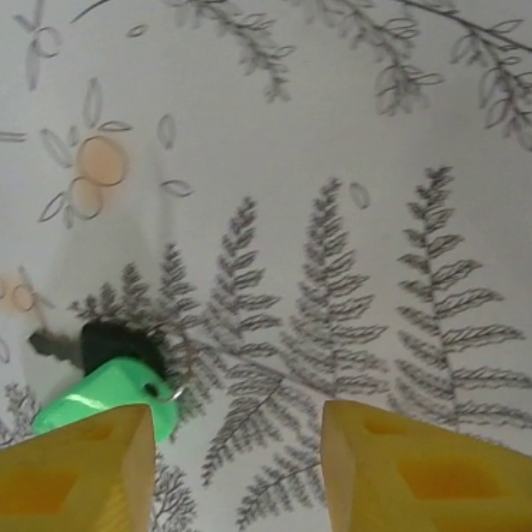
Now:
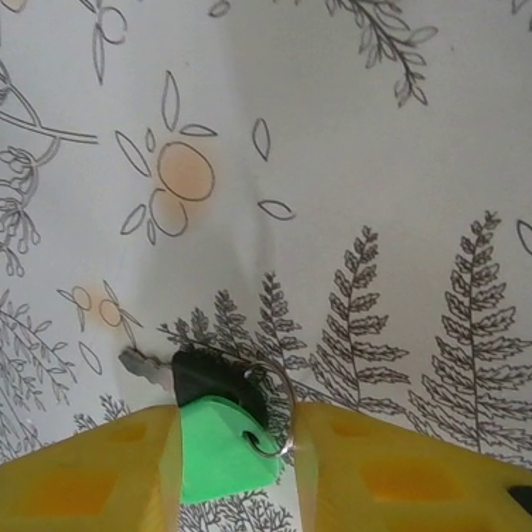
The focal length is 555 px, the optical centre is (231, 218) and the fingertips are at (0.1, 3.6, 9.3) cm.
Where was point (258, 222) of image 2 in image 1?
[161, 200]
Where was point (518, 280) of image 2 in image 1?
[355, 229]
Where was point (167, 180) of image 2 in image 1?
[86, 169]
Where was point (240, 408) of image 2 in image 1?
[143, 363]
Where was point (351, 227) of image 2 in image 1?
[235, 198]
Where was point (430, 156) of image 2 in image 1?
[291, 138]
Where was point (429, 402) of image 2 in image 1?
[296, 340]
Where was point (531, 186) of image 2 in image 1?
[359, 156]
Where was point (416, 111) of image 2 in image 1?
[281, 105]
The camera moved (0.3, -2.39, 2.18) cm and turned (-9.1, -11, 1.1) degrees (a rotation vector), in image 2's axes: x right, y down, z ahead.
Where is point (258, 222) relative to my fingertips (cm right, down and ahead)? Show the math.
Match in image 1: (161, 200)
Lens distortion: small
Corrected for the turn = (161, 200) rotated by (9.1, 11, -1.1) degrees = (267, 111)
Disparity in y = 111 - 222 = -111 px
Pixels from centre = 111 - 218 = -107 px
Depth = (focal length · move down - pixels from centre · move ahead) / disparity = (555 · (-2.39) - (-107) · 2.18) / (-111) = (-1326.45 - (-233.26)) / (-111) = -1093.19 / (-111) = 9.8 cm
Right of the camera = (x - centre x) · depth / focal length = (258 - 231) · 9.8 / 555 = 0.5 cm
Down from the camera = (y - centre y) · depth / focal length = (222 - 218) · 9.8 / 555 = 0.1 cm
From the fingertips = (right, down, depth) - fingertips = (0.5, 0.1, 9.8) - (0.1, 3.6, 9.3) = (0.4, -3.5, 0.5) cm
Between the fingers? no
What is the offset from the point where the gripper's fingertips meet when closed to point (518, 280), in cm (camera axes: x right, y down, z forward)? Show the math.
Match in image 1: (355, 229)
Lens distortion: small
Corrected for the turn = (355, 229) rotated by (9.1, 11, -1.1) degrees = (475, 134)
Disparity in y = 134 - 280 = -146 px
Pixels from centre = 134 - 218 = -84 px
Depth = (focal length · move down - pixels from centre · move ahead) / disparity = (555 · (-2.39) - (-84) · 2.18) / (-146) = (-1326.45 - (-183.12)) / (-146) = -1143.33 / (-146) = 7.8 cm
Right of the camera = (x - centre x) · depth / focal length = (518 - 231) · 7.8 / 555 = 4.0 cm
Down from the camera = (y - centre y) · depth / focal length = (280 - 218) · 7.8 / 555 = 0.9 cm
From the fingertips = (right, down, depth) - fingertips = (4.0, 0.9, 7.8) - (0.1, 3.6, 9.3) = (3.9, -2.7, -1.5) cm
Between the fingers? no
